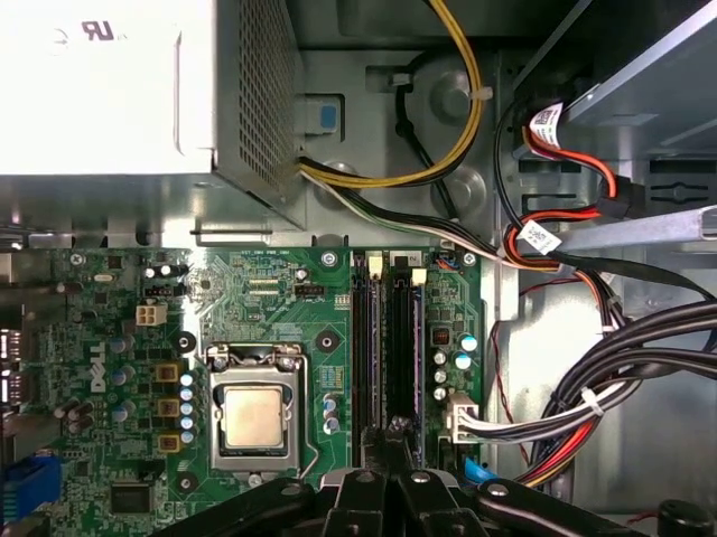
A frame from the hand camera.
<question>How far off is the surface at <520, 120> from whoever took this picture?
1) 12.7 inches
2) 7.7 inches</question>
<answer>2</answer>
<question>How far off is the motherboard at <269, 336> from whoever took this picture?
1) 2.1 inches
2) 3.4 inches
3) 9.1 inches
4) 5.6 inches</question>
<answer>3</answer>
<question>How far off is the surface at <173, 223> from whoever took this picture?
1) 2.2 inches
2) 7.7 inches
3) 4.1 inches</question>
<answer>2</answer>
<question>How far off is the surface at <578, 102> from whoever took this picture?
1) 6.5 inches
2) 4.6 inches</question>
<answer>1</answer>
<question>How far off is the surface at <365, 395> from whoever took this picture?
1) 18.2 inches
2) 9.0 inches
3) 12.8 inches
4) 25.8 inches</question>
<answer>2</answer>
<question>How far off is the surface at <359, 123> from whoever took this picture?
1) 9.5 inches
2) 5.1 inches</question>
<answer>1</answer>
